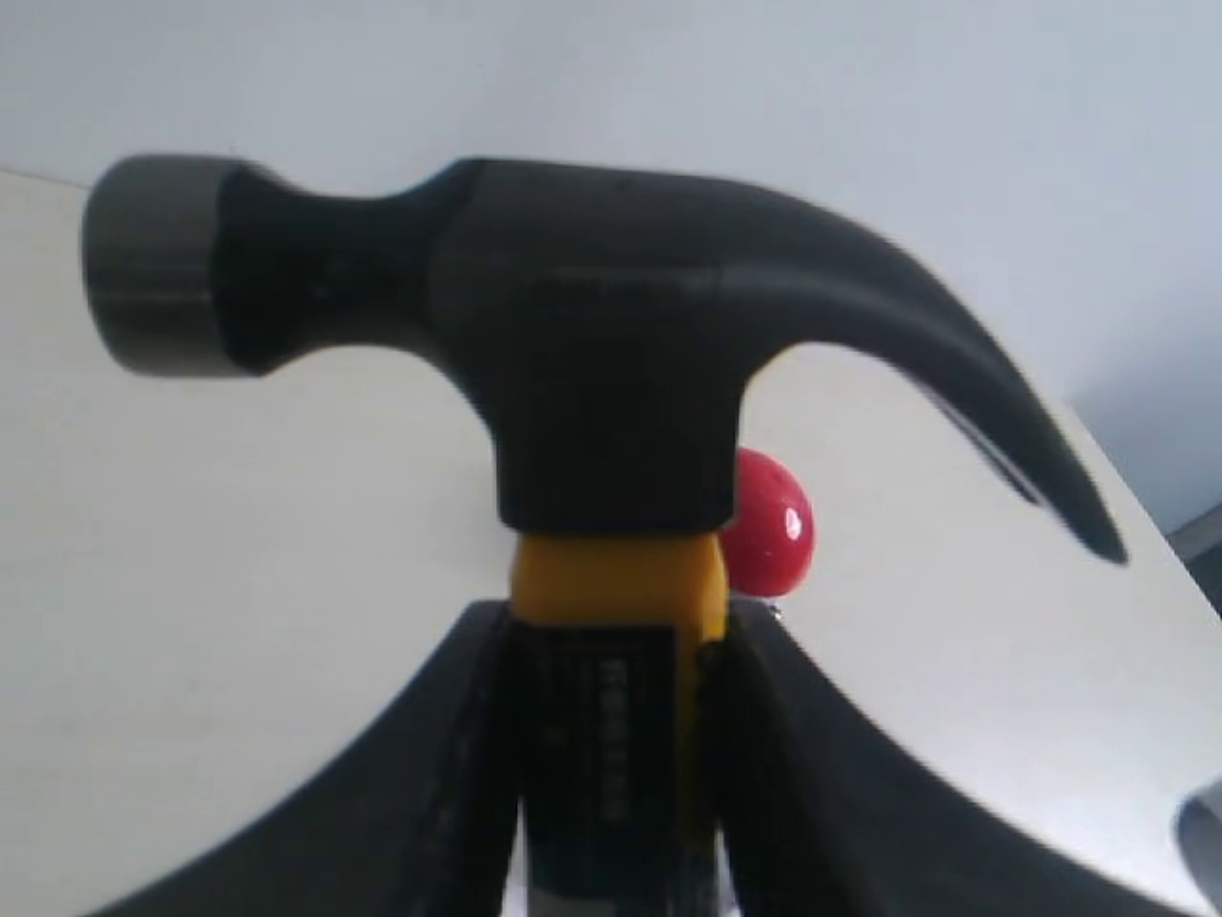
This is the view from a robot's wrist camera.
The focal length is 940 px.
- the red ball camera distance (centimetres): 47
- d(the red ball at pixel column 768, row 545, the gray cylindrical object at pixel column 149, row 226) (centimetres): 42
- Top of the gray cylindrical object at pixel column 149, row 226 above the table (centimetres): 29
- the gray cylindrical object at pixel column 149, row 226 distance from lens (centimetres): 8
